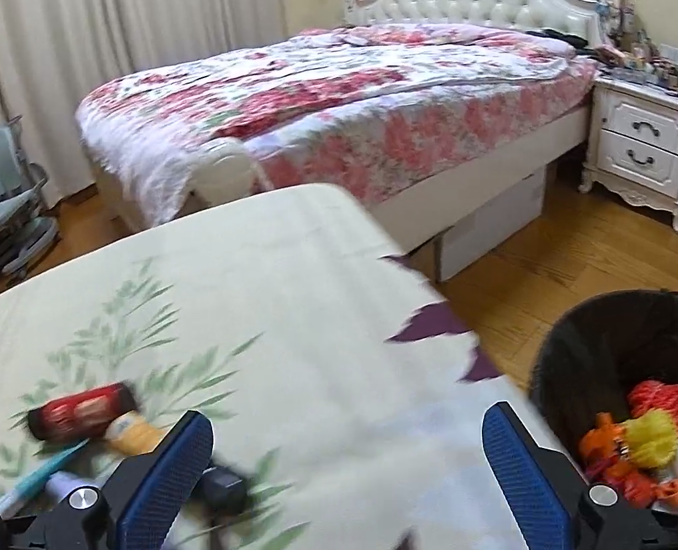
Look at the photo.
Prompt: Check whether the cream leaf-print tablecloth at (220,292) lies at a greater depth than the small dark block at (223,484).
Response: yep

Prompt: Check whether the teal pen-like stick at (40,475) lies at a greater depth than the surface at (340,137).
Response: nope

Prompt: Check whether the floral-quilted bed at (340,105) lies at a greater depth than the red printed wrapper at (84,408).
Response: yep

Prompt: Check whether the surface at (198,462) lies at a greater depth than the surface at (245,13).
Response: nope

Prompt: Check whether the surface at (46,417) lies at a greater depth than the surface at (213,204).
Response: nope

